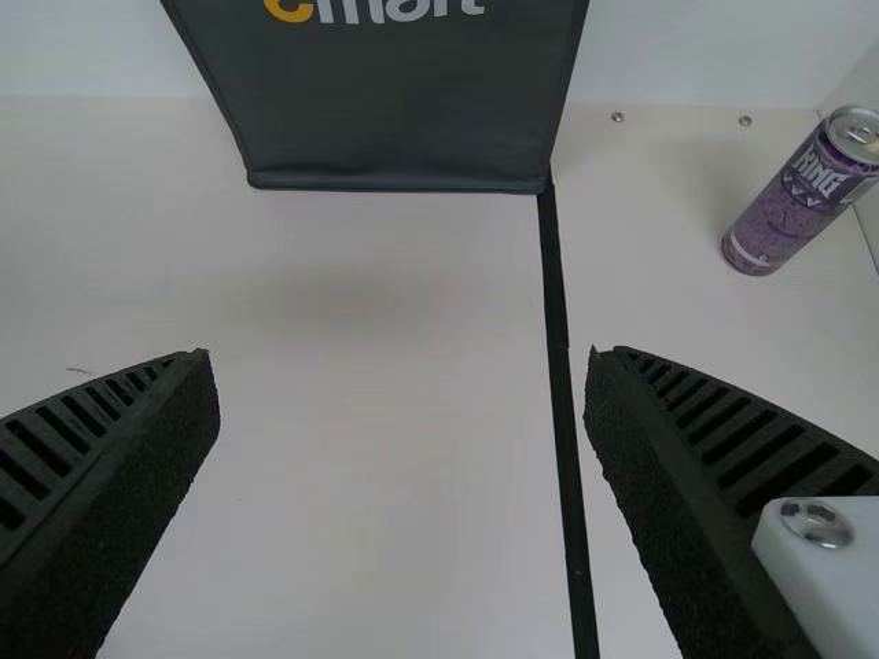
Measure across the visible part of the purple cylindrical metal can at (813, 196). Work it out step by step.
Physical size: about 5.7 cm
Edge pixels: (783, 166), (835, 218)
Apparent size = sqrt((835 - 783)^2 + (218 - 166)^2) = 74 px
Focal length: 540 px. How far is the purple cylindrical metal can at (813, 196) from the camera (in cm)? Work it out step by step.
Depth = focal length * physical size / apparent size = 540 * 5.7 / 74 = 41.6 cm
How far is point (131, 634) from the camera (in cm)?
37.4
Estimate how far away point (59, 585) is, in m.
0.065
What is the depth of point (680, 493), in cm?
7.4
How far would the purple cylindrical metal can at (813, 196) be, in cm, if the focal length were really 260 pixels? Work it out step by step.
Depth = focal length * physical size / apparent size = 260 * 5.7 / 74 = 20.0 cm
